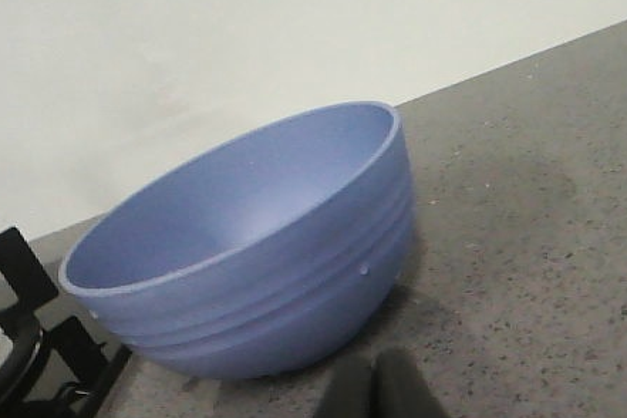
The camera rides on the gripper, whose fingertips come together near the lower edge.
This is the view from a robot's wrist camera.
1. how much to nudge the hand left or right for the periwinkle-blue bowl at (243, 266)
Give it in centimeters. Number only. Positive means left.
4
2. So how far away from us is the periwinkle-blue bowl in this picture (centimeters)? Number only.
22
